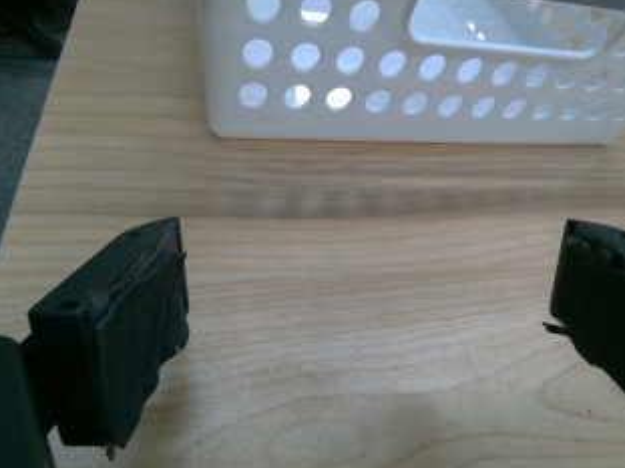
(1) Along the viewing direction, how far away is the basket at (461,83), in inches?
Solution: I'd say 6.5 inches.
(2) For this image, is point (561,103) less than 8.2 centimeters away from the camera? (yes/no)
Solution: no
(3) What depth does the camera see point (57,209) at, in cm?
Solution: Depth: 14.5 centimeters.
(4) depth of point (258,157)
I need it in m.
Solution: Depth: 0.175 meters.
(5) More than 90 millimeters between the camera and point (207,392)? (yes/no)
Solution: yes
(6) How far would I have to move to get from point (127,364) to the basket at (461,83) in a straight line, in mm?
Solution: Approximately 152 millimeters.
